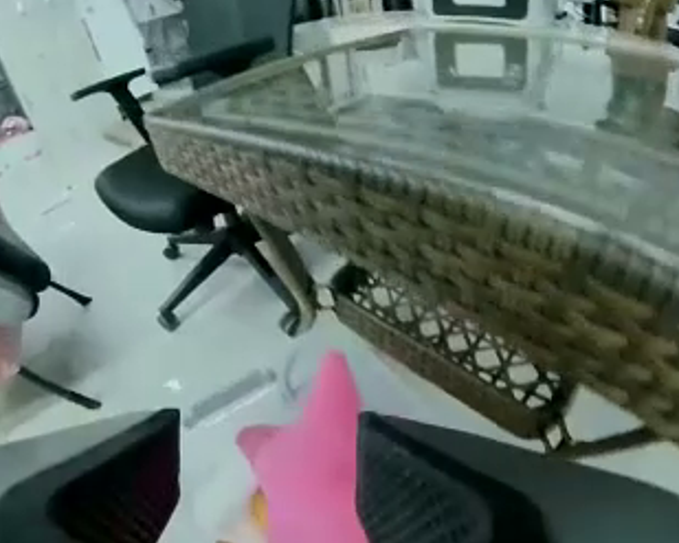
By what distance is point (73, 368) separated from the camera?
0.816 m

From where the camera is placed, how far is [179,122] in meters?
0.265

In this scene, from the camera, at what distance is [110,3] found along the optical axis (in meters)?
2.251

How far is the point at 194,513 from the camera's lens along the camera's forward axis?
1.799 feet

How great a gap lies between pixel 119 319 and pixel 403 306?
37.48 inches

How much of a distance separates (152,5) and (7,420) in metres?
4.124

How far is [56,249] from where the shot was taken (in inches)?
52.38

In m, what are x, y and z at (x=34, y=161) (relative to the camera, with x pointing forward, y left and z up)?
(2.296, 2.941, 1.084)

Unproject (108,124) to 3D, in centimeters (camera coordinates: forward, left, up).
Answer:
(272.6, 234.9, 155.1)

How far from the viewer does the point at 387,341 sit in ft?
1.525

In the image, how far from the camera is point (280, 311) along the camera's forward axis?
3.131 feet

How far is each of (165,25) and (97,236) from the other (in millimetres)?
3138

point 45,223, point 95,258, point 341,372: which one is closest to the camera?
point 341,372

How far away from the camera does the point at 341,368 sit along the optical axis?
1.600 ft

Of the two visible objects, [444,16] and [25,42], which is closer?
[444,16]

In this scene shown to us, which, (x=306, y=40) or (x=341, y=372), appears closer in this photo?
(x=341, y=372)

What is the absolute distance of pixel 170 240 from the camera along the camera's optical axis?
1149mm

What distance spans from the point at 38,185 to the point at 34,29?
1.522m

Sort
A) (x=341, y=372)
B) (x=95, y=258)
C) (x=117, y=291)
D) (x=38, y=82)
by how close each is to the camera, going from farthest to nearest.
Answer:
1. (x=38, y=82)
2. (x=95, y=258)
3. (x=117, y=291)
4. (x=341, y=372)

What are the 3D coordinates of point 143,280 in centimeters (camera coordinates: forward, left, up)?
(109.3, 72.1, -3.8)

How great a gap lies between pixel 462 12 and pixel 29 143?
11.985ft

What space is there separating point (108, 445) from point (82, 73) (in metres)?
3.827

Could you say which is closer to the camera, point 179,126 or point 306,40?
point 179,126
